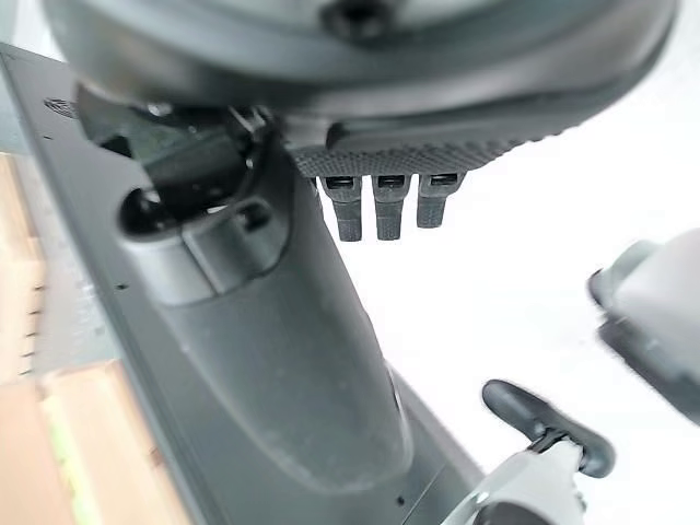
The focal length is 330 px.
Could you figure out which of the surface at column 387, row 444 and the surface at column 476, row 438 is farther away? surface at column 476, row 438
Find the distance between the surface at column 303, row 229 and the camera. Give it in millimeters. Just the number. 62
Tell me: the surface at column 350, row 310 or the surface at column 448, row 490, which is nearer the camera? surface at column 350, row 310
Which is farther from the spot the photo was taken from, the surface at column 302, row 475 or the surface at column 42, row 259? surface at column 42, row 259
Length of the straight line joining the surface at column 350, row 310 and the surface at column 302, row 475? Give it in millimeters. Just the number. 42
